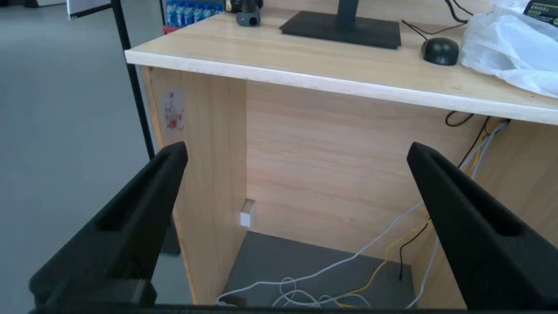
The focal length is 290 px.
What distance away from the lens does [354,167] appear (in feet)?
3.151

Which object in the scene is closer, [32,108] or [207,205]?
[207,205]

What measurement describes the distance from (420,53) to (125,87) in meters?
2.310

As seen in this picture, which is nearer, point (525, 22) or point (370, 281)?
point (525, 22)

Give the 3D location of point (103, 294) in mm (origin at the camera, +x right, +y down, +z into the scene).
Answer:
(-39, 29, 63)

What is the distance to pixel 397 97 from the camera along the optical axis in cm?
36.3

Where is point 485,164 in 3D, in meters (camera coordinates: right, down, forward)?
(0.582, 0.003, 0.792)

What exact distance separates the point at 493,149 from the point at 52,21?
447.9 cm

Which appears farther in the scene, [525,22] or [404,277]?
[404,277]

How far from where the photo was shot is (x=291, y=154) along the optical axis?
0.983m

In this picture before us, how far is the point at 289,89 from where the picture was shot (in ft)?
2.760

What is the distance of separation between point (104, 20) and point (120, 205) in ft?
13.833

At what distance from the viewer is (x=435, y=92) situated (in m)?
0.355

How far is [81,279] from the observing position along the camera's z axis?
6.5cm

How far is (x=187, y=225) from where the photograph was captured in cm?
69.7

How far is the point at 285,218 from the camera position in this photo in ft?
3.915

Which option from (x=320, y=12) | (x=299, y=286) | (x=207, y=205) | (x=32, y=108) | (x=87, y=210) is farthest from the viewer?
(x=32, y=108)

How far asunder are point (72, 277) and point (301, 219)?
113.9 centimetres

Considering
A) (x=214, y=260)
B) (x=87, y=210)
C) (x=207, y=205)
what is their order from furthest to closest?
(x=87, y=210)
(x=214, y=260)
(x=207, y=205)

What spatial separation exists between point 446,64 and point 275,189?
0.763m

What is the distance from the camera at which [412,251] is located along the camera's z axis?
3.693ft

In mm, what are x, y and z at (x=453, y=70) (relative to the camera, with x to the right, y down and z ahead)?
(265, -141, 425)

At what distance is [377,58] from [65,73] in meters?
2.881
